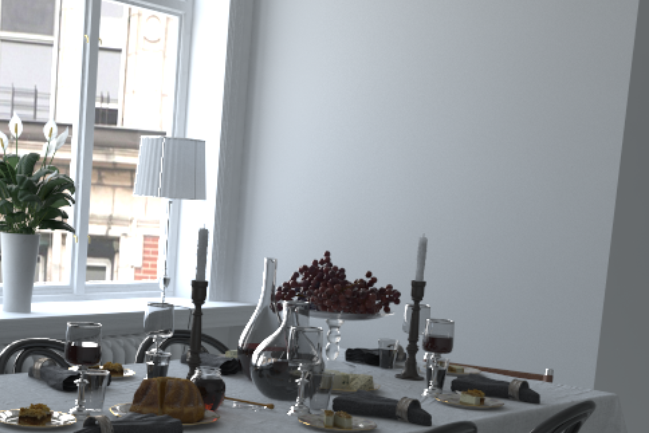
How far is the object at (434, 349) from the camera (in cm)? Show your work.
Edges: (438, 317), (433, 395)
True size ≈ 21.6 cm
Size in pixels = √((438 − 433)² + (395 − 317)²) = 78 px
Focal length ≈ 1190 px
Depth = focal length × true size / size in pixels = 1190 × 21.6 / 78 = 329.5 cm
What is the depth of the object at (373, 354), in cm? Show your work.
Edges: (345, 358), (406, 356)
True size ≈ 20.5 cm
Size in pixels = √((406 − 345)² + (358 − 356)²) = 61 px
Depth = focal length × true size / size in pixels = 1190 × 20.5 / 61 = 399.9 cm
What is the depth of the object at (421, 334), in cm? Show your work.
Edges: (428, 303), (407, 362)
True size ≈ 19.9 cm
Size in pixels = √((428 − 407)² + (362 − 303)²) = 63 px
Depth = focal length × true size / size in pixels = 1190 × 19.9 / 63 = 375.9 cm
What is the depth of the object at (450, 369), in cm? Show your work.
Edges: (428, 368), (481, 369)
True size ≈ 17.0 cm
Size in pixels = √((481 − 428)² + (369 − 368)²) = 53 px
Depth = focal length × true size / size in pixels = 1190 × 17.0 / 53 = 381.7 cm
